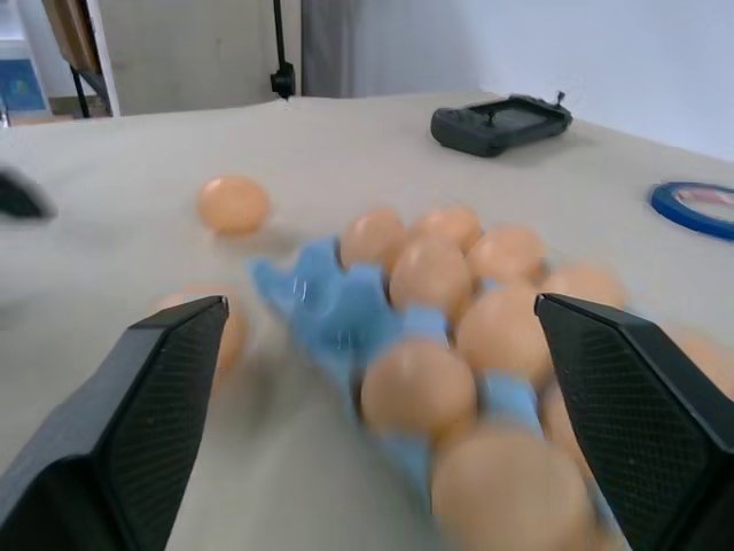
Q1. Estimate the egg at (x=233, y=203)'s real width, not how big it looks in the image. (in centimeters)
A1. My estimate is 5.0 cm.

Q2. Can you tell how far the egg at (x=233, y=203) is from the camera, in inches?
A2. Depth: 12.5 in.

